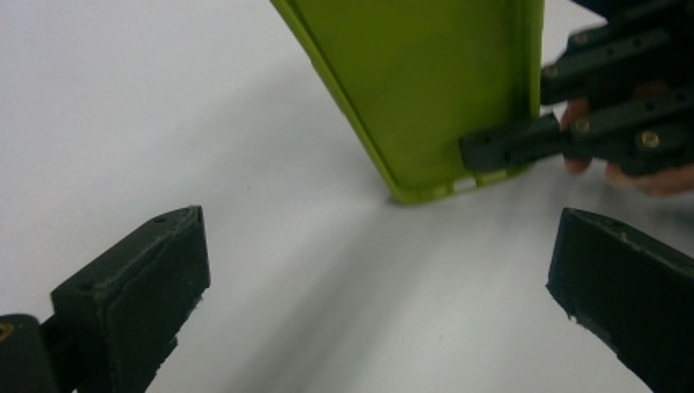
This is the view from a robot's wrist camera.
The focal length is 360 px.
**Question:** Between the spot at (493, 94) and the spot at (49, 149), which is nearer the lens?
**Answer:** spot at (493, 94)

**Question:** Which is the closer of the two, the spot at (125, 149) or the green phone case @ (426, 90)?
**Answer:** green phone case @ (426, 90)

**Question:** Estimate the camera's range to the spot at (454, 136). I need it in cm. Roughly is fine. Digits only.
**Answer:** 17

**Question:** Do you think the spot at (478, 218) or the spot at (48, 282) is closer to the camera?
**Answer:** spot at (48, 282)

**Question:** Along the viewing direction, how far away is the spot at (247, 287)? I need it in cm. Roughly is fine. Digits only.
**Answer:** 17

